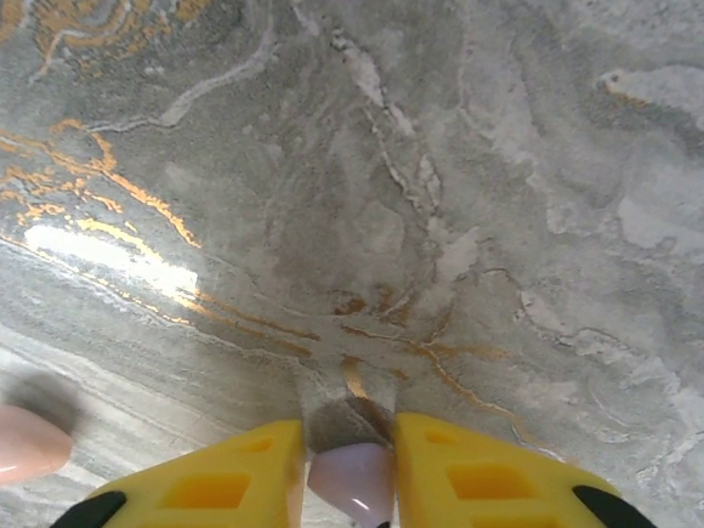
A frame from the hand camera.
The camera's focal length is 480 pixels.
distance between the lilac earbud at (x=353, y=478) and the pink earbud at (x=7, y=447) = 61 millimetres.
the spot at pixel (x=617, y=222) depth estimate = 77 millimetres.
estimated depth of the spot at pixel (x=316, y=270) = 79 millimetres.
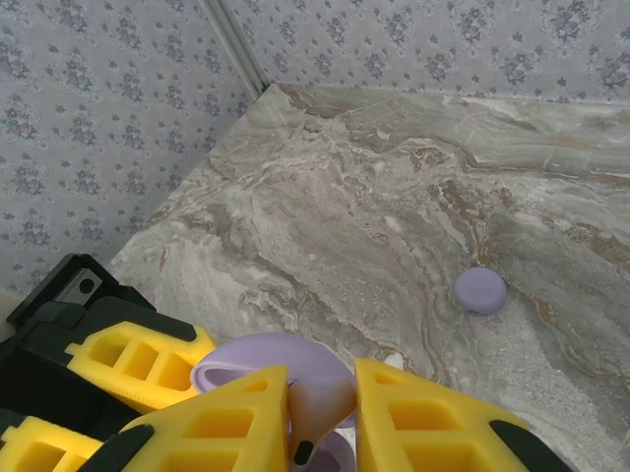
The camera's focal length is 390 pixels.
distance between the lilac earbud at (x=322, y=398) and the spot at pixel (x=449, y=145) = 515 millimetres.
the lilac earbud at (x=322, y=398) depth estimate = 92 millimetres.
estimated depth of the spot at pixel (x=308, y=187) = 597 millimetres.
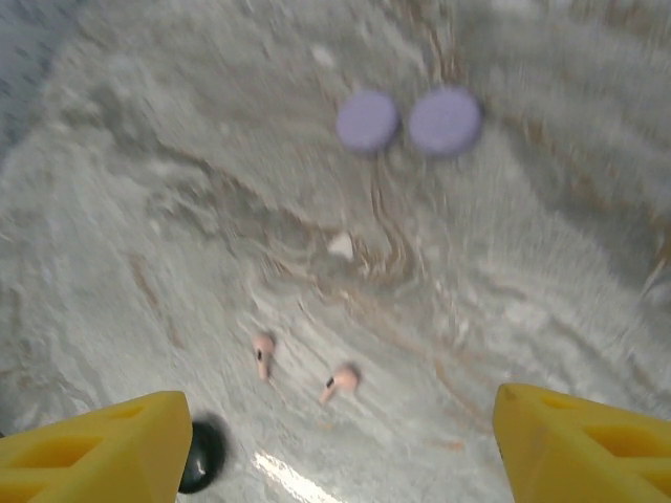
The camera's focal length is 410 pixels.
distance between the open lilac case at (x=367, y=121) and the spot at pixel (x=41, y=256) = 405 millimetres.
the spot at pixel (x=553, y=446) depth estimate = 70 millimetres.
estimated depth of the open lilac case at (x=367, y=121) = 304 millimetres.
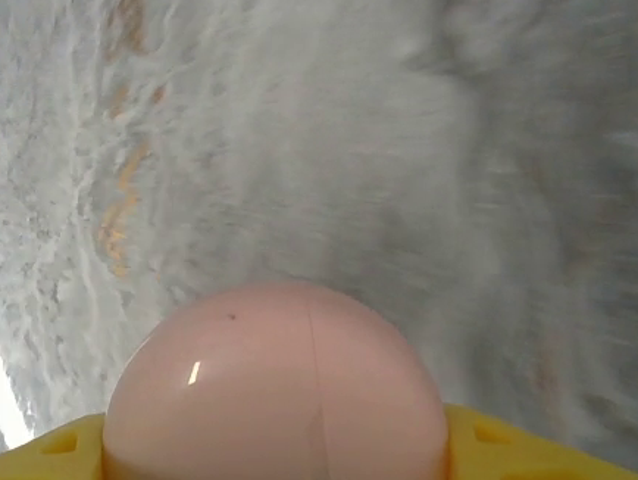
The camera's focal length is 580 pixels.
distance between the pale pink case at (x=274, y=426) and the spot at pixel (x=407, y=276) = 85 millimetres.
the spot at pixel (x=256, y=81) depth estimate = 139 millimetres.
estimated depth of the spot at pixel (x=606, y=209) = 157 millimetres.
